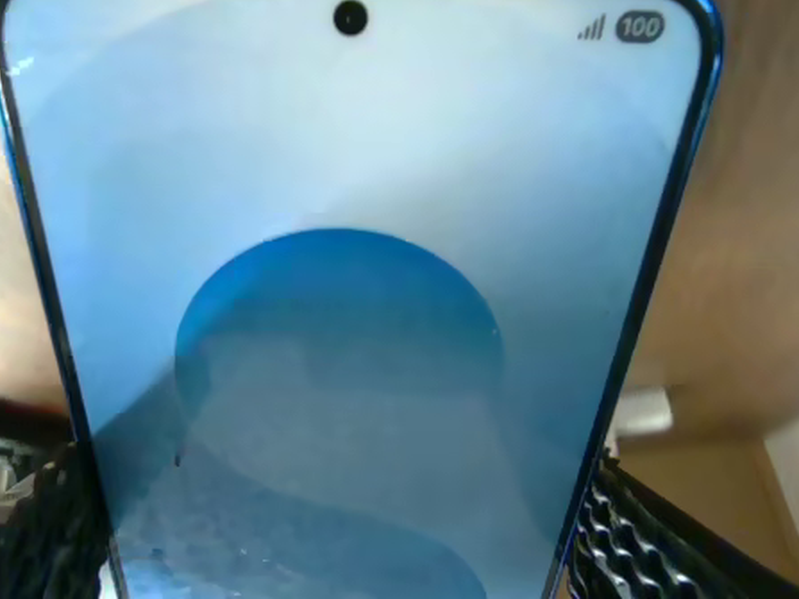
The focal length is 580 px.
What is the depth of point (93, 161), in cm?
6.7
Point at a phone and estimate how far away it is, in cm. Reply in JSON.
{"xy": [351, 152], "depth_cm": 6.6}
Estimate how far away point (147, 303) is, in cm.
7.5
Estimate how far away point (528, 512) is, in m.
0.089
